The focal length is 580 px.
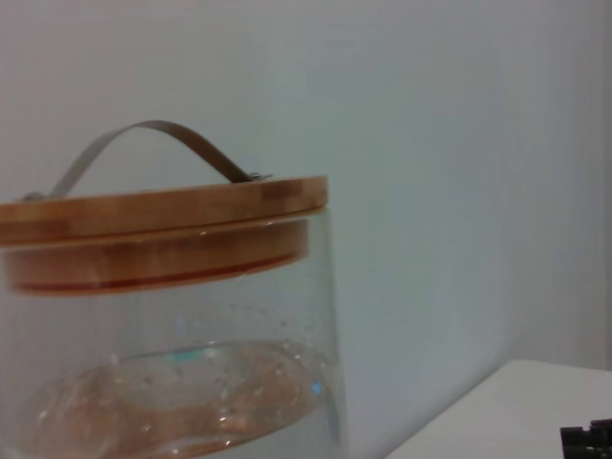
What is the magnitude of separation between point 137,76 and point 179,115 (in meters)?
0.040

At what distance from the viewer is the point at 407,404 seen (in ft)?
2.204

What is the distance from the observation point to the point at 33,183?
0.319 meters

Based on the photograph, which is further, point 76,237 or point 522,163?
point 522,163

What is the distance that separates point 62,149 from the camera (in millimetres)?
331

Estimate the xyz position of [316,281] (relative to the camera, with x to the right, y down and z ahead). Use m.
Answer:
(0.016, 0.047, 0.548)

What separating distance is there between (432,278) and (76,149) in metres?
0.469

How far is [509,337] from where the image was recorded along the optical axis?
0.837m

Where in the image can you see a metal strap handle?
(194, 142)

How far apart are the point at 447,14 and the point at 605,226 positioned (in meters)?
0.589

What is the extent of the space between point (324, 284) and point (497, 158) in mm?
349

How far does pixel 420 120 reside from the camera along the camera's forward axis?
0.642 metres

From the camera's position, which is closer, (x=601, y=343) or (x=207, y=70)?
(x=207, y=70)

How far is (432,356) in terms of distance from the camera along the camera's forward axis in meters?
0.704

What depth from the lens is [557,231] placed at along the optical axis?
3.008ft

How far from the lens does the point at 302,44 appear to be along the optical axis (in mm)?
495

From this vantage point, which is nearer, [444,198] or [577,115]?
[444,198]

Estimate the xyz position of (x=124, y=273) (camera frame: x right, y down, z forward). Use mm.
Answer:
(-59, 14, 199)
